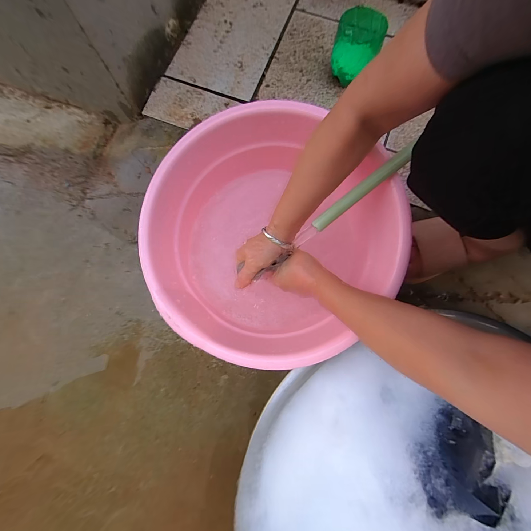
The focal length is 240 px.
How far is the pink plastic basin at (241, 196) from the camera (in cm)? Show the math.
Opposite edges: (138, 235), (411, 235)
Real size: about 44.8 cm
Size in the image = 411 - 138 = 273 px
Distance from the camera = focal length * real size / size in the image = 240 * 44.8 / 273 = 39.4 cm
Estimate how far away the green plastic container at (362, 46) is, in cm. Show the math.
Opposite edges: (369, 7), (343, 87)
Real size: about 17.6 cm
Size in the image = sqrt((369 - 343)^2 + (87 - 7)^2) = 84 px
Distance from the camera = focal length * real size / size in the image = 240 * 17.6 / 84 = 50.3 cm
